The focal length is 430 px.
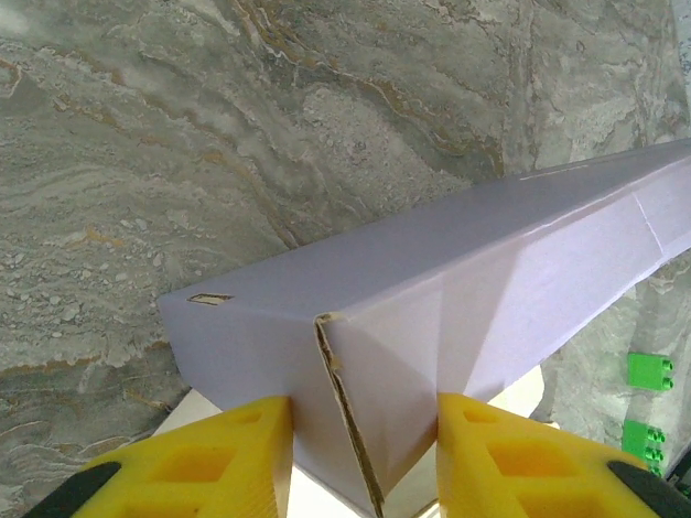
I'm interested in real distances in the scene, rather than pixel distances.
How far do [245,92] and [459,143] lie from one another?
0.152 metres

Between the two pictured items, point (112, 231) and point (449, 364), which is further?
point (112, 231)

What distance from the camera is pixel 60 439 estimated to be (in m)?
0.168

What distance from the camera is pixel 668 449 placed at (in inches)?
17.63

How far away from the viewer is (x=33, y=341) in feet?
0.541

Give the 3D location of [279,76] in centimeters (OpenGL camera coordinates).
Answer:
(-3.5, 9.6, -22.6)

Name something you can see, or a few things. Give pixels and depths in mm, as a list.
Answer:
- thin cardboard paper box (459, 291): 91 mm

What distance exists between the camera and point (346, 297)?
0.086m

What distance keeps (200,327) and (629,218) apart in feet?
0.468

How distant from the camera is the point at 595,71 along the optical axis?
40.5 centimetres

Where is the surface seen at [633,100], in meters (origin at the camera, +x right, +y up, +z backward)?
(0.302, 0.166, -0.443)

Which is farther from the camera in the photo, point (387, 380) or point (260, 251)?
point (260, 251)

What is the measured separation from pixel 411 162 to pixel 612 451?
0.744 ft

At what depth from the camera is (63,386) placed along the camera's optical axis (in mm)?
169

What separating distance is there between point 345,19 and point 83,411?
0.786 ft

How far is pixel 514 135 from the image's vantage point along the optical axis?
0.331m

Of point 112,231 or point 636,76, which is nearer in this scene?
point 112,231

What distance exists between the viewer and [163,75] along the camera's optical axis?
19.5cm
